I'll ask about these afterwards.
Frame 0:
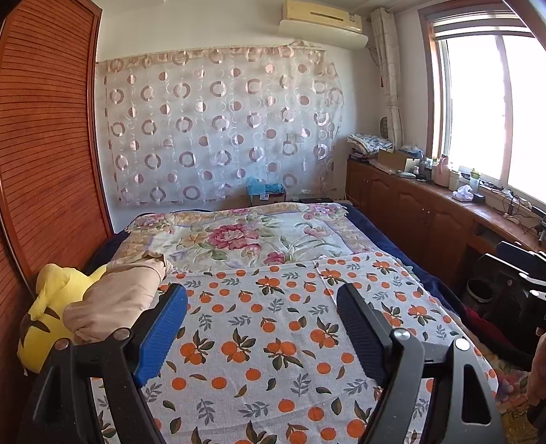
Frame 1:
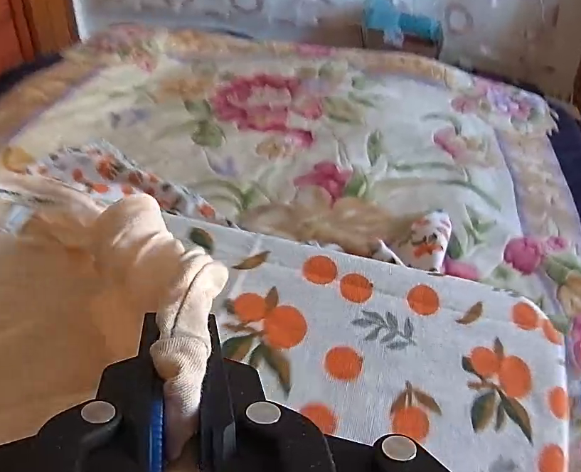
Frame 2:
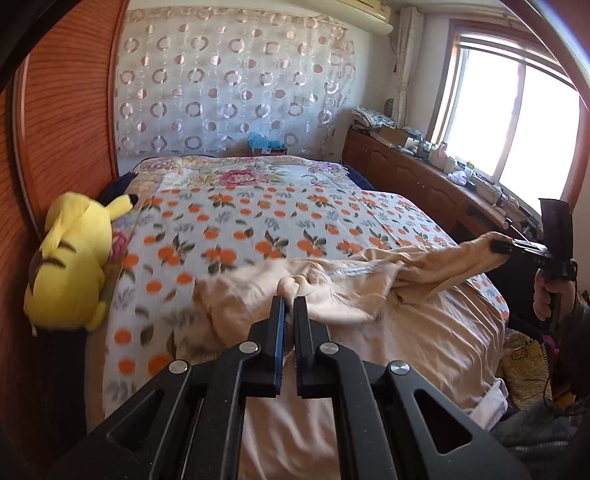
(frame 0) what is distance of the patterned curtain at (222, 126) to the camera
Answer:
about 1.80 m
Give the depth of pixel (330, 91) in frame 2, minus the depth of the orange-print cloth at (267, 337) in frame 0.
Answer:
1.40 m
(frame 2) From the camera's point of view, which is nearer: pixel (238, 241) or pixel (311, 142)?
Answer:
pixel (238, 241)
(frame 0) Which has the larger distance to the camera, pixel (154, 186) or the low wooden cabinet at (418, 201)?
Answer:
pixel (154, 186)
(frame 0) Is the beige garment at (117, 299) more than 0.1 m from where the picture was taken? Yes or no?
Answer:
yes
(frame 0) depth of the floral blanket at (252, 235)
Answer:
about 1.16 m
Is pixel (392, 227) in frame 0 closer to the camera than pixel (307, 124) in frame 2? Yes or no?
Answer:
yes
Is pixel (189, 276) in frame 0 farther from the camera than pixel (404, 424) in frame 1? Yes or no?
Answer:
yes
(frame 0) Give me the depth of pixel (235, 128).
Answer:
about 1.83 m
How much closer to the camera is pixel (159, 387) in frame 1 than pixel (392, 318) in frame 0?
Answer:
0.25 m
